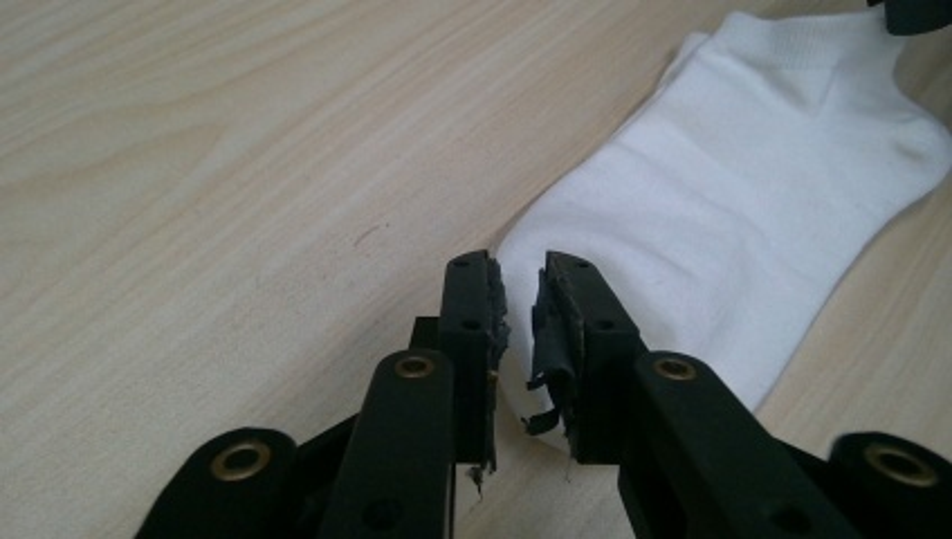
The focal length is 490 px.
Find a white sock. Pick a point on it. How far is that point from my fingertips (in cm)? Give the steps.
Where the fingertips would meet: at (520, 297), depth ~ 11.2 cm
White sock: at (721, 209), depth ~ 14.4 cm
Ahead = object depth - fingertip depth = 14.4 - 11.2 = 3.2 cm
Right of the fingertips ~ 6.3 cm
Down from the fingertips ~ -2.4 cm
Total distance = sqrt(ahead**2 + right**2 + down**2) = sqrt(3.2**2 + 6.3**2 + (-2.4)**2) = 7.5 cm
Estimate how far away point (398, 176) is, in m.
0.15
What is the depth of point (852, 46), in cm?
17.4
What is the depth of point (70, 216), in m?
0.13
